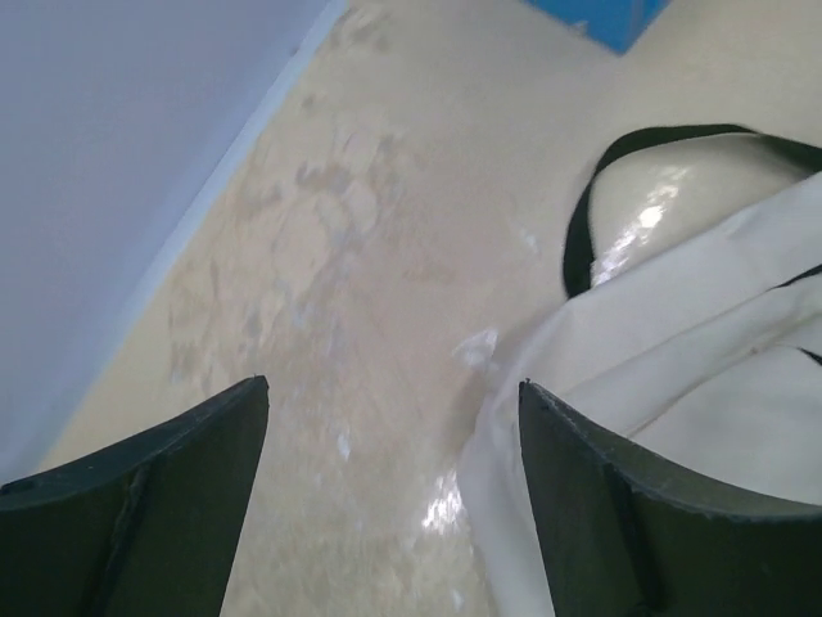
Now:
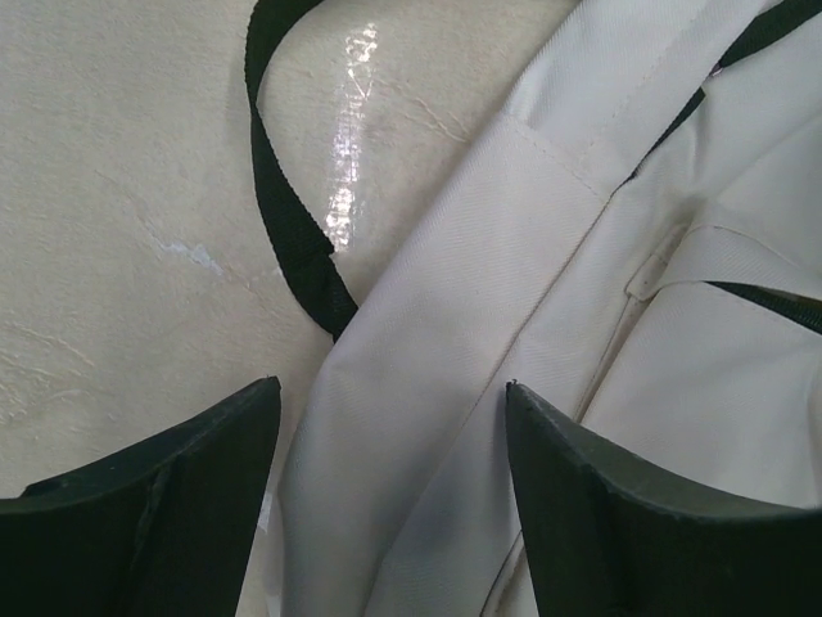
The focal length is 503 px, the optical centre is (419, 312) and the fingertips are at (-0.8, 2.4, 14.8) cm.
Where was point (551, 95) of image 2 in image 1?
[750, 227]
